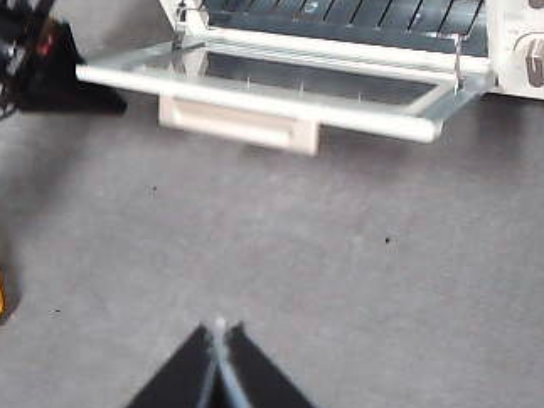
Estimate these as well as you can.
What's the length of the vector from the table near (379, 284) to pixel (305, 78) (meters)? 0.217
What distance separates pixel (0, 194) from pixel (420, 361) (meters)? 0.425
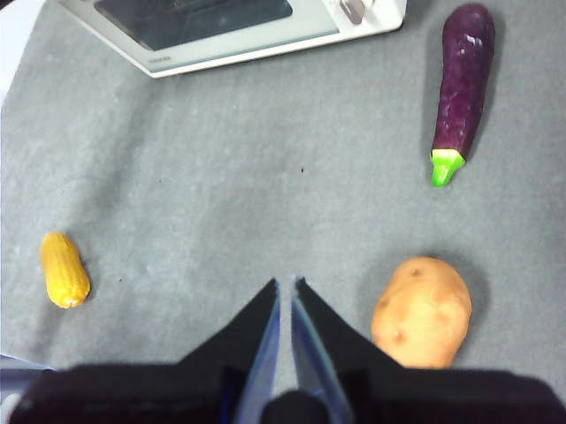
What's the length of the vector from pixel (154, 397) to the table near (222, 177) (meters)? 0.442
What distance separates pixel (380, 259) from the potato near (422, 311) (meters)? 0.089
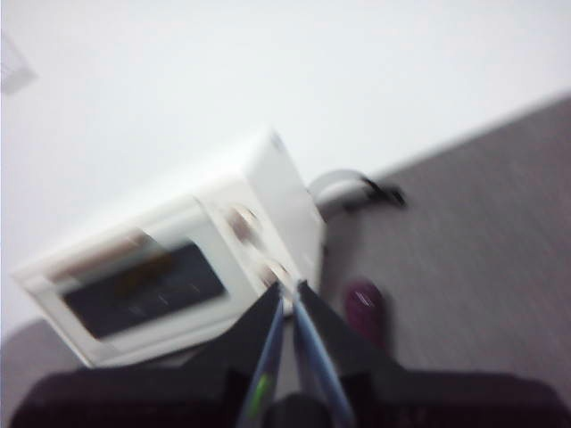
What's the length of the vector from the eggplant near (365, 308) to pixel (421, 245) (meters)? 0.168
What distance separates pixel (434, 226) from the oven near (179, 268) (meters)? 0.350
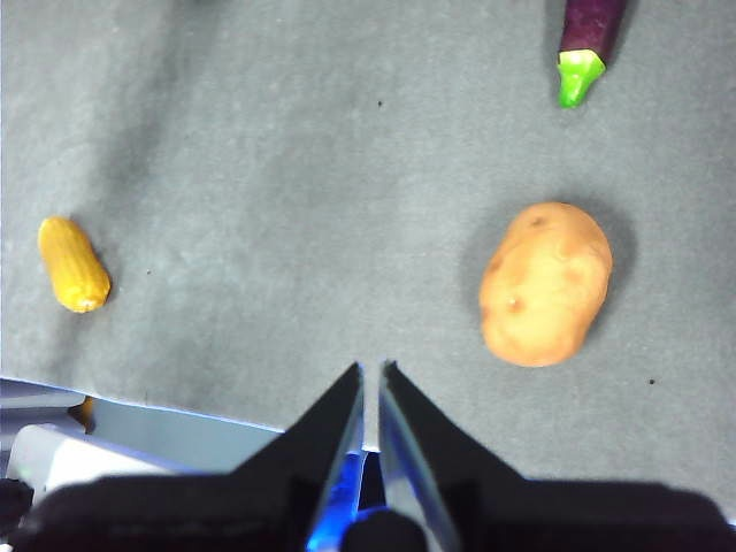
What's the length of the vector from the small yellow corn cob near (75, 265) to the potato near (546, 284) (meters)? 0.455
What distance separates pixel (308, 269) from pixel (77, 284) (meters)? 0.248
